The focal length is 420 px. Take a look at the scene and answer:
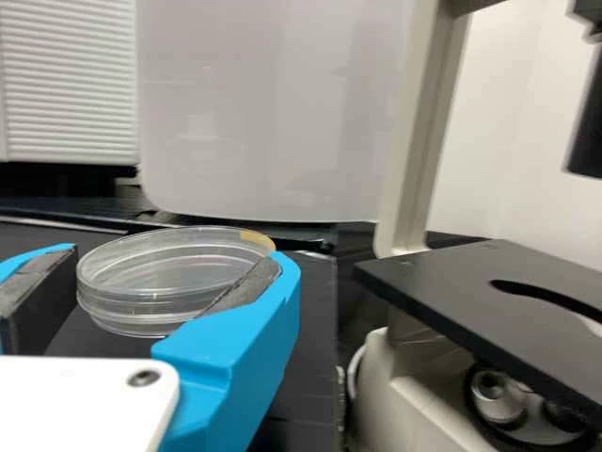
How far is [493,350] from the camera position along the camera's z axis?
0.17 metres

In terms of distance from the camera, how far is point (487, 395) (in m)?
0.23

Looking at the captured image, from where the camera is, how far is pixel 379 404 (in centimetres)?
29.0

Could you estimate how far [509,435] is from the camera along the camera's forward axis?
8.65 inches

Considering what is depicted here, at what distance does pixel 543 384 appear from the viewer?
0.512ft

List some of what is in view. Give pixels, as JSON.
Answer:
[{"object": "petri dish", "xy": [161, 283]}]

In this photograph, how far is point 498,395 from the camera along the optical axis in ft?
0.75
